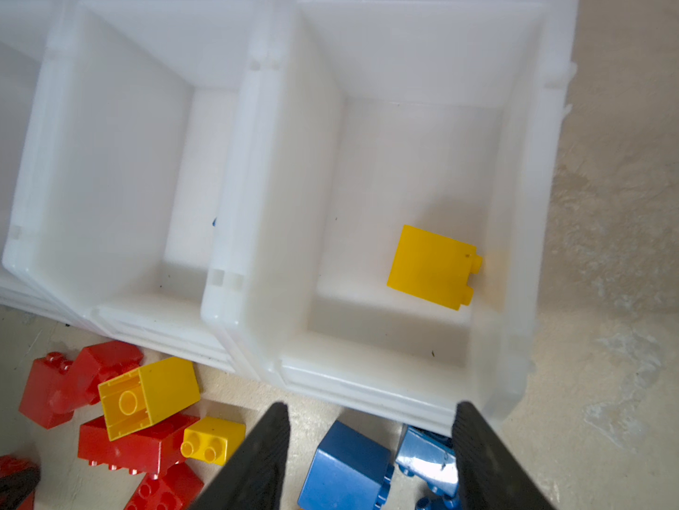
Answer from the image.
- To carry something from the blue brick at (344, 493) over to the yellow lego at (156, 390), which direction in the camera image does the arm travel, right or left?
- Left.
- Working left-to-right across the frame, which of the blue brick at (344, 493) and the yellow brick at (213, 437) gets handled last, the yellow brick at (213, 437) or the blue brick at (344, 493)?
- The blue brick.
